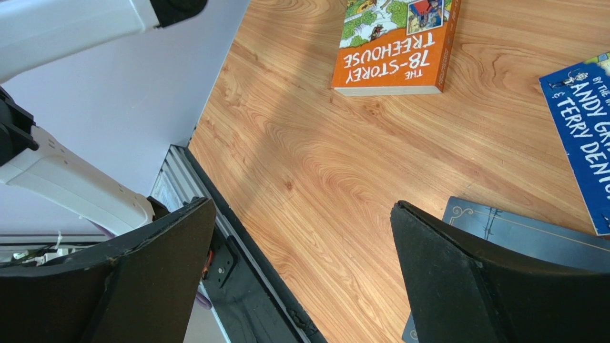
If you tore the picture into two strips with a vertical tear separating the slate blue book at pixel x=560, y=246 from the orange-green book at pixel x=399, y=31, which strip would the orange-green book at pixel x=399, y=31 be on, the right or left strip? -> left
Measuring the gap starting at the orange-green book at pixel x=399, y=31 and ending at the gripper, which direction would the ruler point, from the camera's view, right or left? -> left
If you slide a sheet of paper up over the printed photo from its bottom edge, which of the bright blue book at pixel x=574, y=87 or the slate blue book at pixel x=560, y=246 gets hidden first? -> the slate blue book
